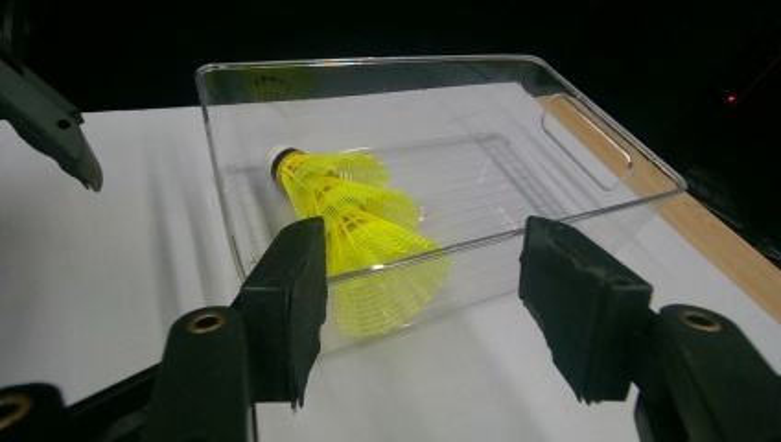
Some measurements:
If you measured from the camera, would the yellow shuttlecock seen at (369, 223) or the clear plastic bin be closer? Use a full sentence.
Between the yellow shuttlecock seen at (369, 223) and the clear plastic bin, the one that comes first in depth is the yellow shuttlecock.
